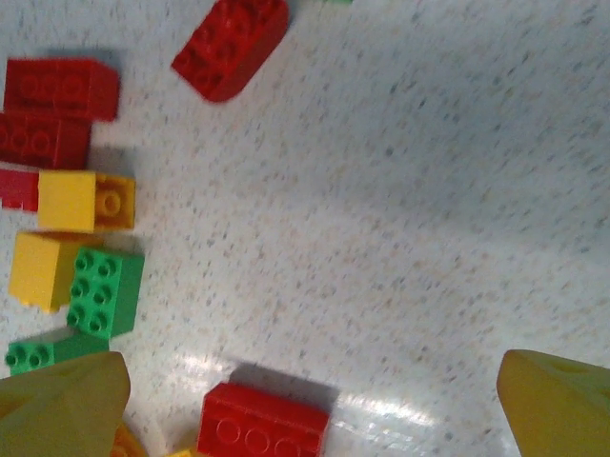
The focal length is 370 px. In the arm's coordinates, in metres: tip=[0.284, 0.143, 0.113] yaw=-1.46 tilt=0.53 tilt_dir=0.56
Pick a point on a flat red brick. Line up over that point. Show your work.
Flat red brick: at (262, 423)
Going straight down, the gripper lands at: (360, 302)
Error right in the picture ≈ -0.048 m
Error up in the picture ≈ -0.059 m
Picture right, in the arm's axes = (cos(yaw), sin(yaw)) = (cos(-1.46), sin(-1.46)) = (0.111, -0.994)
Picture up, in the arm's axes = (-sin(yaw), cos(yaw)) = (0.994, 0.111)
Move = error right × picture right + error up × picture up = -0.048 × (0.111, -0.994) + (-0.059) × (0.994, 0.111) = (-0.064, 0.041) m
Target = tip + move = (0.284, 0.143) + (-0.064, 0.041) = (0.220, 0.184) m
Length of the move = √((-0.064)² + 0.041²) = 0.076 m
Lined up before the move (within 0.02 m)? 0.076 ≥ 0.02, so no
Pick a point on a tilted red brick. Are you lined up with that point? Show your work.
Tilted red brick: at (230, 43)
Going straight down, the gripper lands at: (360, 302)
Error right in the picture ≈ -0.062 m
Error up in the picture ≈ 0.134 m
Picture right, in the arm's axes = (cos(yaw), sin(yaw)) = (cos(-1.46), sin(-1.46)) = (0.111, -0.994)
Picture up, in the arm's axes = (-sin(yaw), cos(yaw)) = (0.994, 0.111)
Move = error right × picture right + error up × picture up = -0.062 × (0.111, -0.994) + 0.134 × (0.994, 0.111) = (0.126, 0.077) m
Target = tip + move = (0.284, 0.143) + (0.126, 0.077) = (0.410, 0.220) m
Length of the move = √(0.126² + 0.077²) = 0.148 m
Lined up (within 0.02 m)? 0.148 ≥ 0.02, so no
